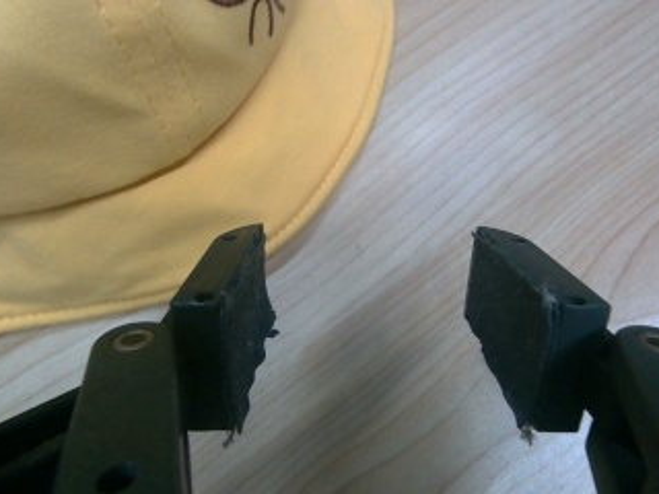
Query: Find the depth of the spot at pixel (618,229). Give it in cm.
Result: Roughly 14.2 centimetres.
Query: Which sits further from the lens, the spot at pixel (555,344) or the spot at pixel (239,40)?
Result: The spot at pixel (239,40) is the more distant one.
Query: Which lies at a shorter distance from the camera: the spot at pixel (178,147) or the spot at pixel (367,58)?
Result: That would be the spot at pixel (178,147).
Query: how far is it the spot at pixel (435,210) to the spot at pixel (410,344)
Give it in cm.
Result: Approximately 4.5 centimetres.
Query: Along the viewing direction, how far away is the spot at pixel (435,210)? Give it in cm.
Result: It's roughly 14.8 centimetres from the lens.
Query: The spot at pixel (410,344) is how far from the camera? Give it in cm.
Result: 13.2 centimetres.
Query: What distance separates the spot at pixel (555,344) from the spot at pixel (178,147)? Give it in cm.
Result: I'd say 9.9 centimetres.
